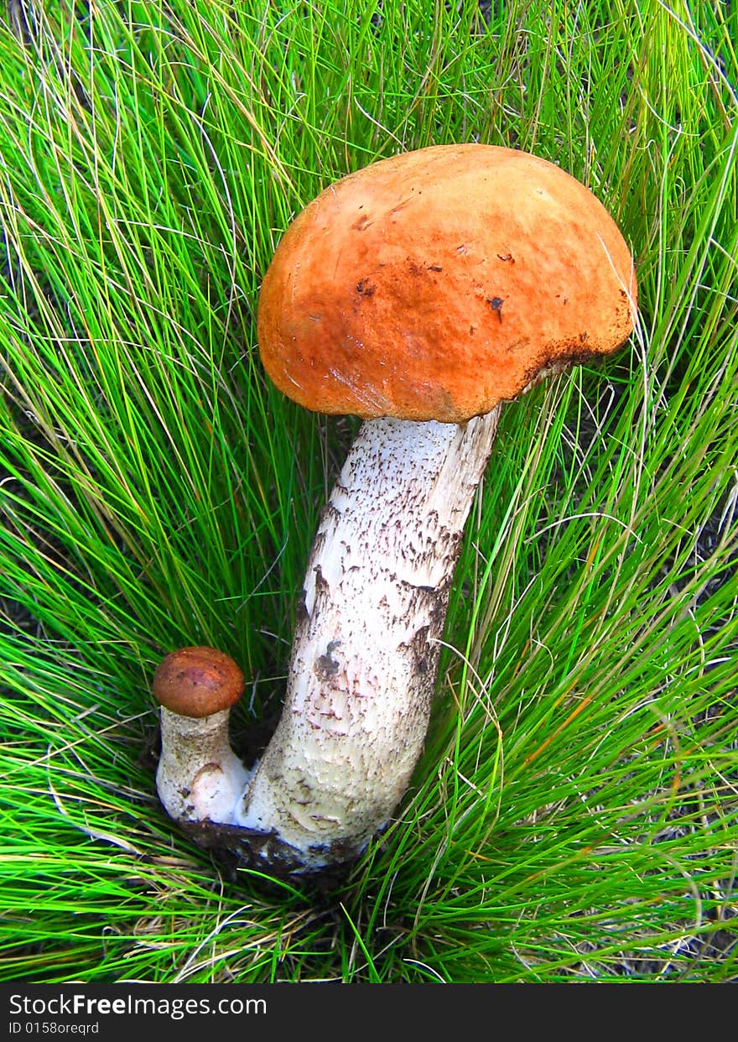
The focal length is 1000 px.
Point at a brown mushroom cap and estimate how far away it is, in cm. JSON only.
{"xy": [443, 285], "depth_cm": 21.4}
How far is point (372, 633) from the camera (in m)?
0.251
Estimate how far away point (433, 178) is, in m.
0.220
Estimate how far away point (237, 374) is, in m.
0.303
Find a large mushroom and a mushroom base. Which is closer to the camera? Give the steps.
Large mushroom: pixel (431, 400), depth ≈ 21.9 cm
Mushroom base: pixel (365, 642), depth ≈ 25.1 cm
Depths: 21.9 < 25.1
Closer to the camera: large mushroom
